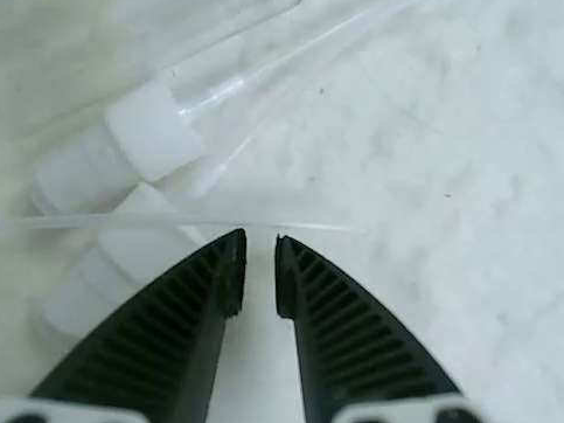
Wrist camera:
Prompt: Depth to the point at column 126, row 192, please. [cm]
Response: 14.6 cm

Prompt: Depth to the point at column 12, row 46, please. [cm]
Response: 15.8 cm

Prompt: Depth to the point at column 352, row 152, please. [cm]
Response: 16.0 cm

